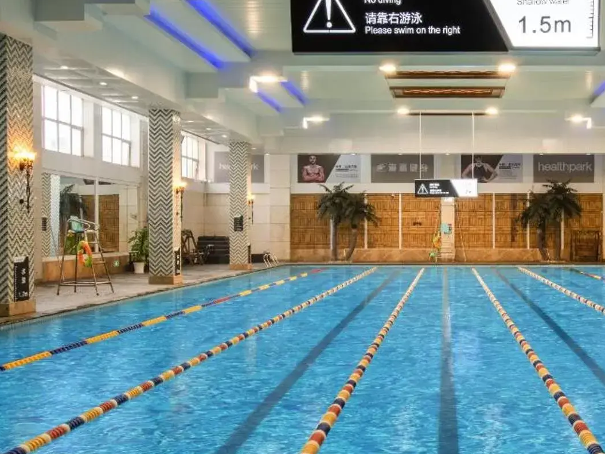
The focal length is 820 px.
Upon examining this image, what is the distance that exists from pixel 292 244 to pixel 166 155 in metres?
12.2

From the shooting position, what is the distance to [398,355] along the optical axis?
8.07 metres

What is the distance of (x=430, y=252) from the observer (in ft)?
93.8

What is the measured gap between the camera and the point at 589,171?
2740 cm

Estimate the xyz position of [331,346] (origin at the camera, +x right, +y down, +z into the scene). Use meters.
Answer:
(0.32, 1.27, 8.75)

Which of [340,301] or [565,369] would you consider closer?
[565,369]

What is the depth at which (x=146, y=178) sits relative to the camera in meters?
24.2

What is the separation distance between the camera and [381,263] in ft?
92.4

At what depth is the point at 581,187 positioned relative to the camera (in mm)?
27561

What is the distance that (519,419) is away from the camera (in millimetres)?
5249

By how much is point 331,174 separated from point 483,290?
13.2 metres

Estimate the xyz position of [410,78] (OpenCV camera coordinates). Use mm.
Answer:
(2271, -3096, 17006)

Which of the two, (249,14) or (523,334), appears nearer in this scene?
(523,334)

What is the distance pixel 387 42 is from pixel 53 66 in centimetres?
809

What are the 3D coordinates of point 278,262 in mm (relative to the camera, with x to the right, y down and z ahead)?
(-723, 1207, 28345)

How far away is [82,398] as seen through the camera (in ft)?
21.1

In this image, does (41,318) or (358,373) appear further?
(41,318)

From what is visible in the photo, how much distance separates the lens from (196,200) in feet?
93.5

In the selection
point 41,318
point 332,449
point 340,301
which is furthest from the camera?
point 340,301

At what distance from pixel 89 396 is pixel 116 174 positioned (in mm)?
16197

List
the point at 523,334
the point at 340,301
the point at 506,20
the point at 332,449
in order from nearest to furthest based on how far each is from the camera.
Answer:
1. the point at 332,449
2. the point at 506,20
3. the point at 523,334
4. the point at 340,301

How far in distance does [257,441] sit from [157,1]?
897 centimetres

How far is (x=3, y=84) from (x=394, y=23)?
6.50 m
